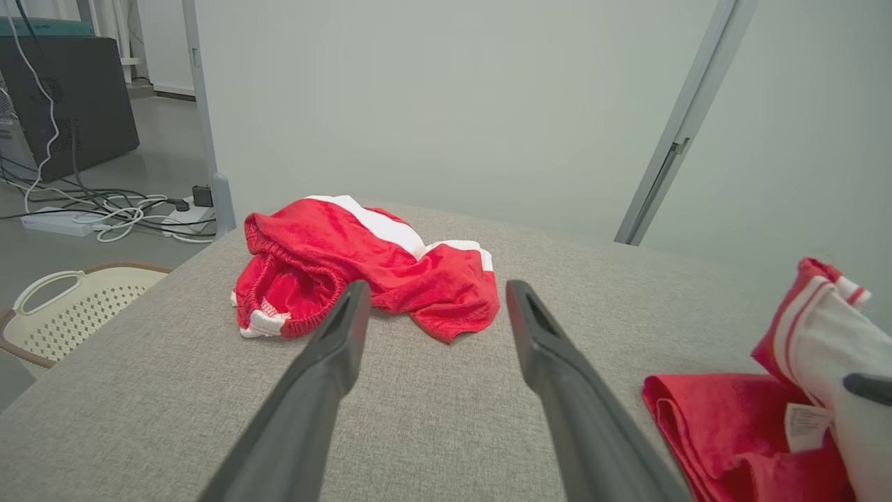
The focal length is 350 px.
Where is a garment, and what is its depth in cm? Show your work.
Position in the image: (329, 242)
Edge pixels: (248, 265), (493, 272)
Size in pixels = √((493 − 248)² + (272 − 265)²) = 245 px
Real size ≈ 21.5 cm
Distance from the camera = focal length × real size / size in pixels = 350 × 21.5 / 245 = 30.7 cm
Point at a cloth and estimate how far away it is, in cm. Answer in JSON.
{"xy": [716, 412], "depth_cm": 21.3}
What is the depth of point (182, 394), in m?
0.202
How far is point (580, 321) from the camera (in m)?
0.300
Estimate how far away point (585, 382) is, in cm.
6.7
